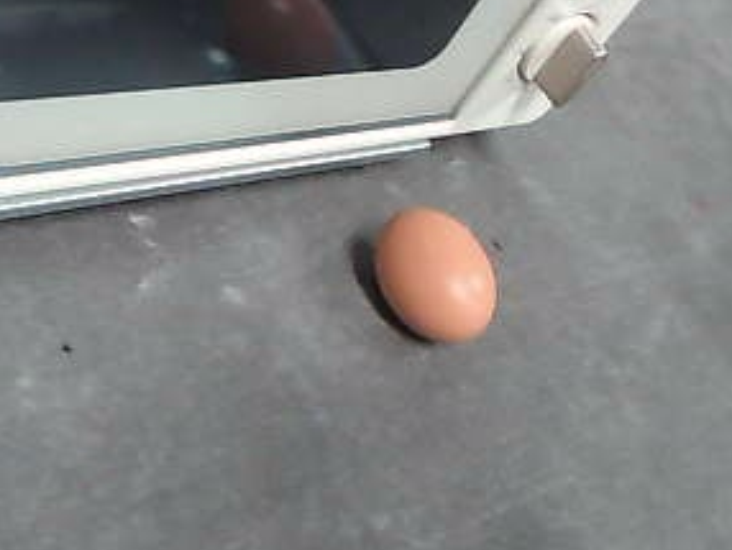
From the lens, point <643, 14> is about 728mm away.
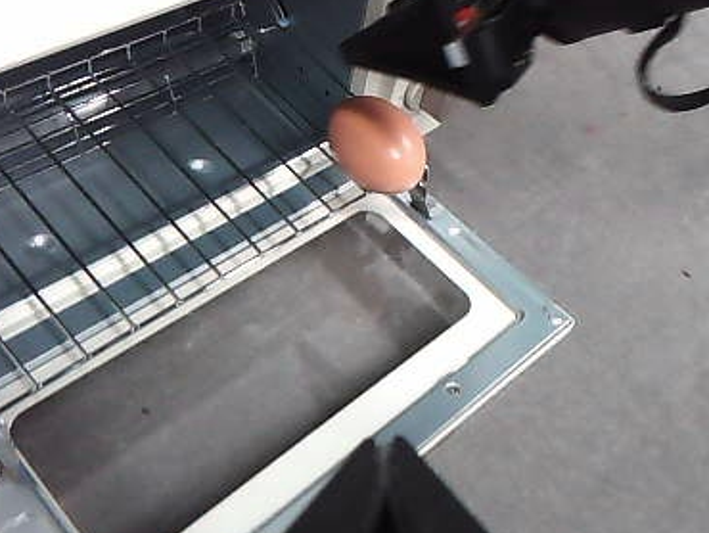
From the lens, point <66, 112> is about 509mm away.
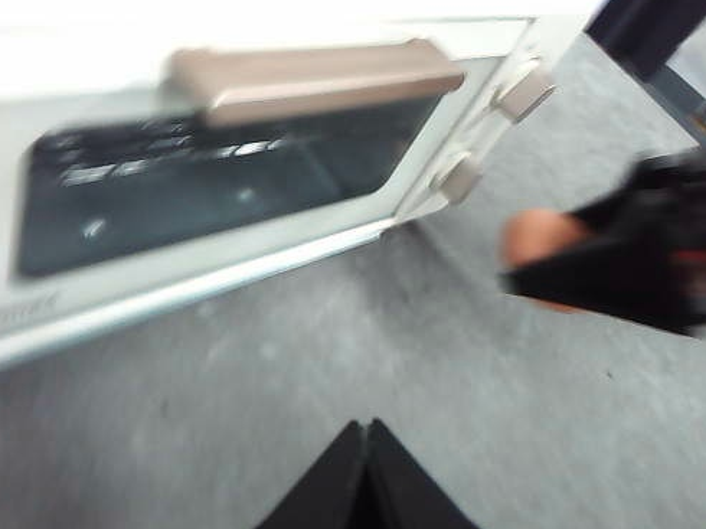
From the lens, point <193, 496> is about 321mm away.
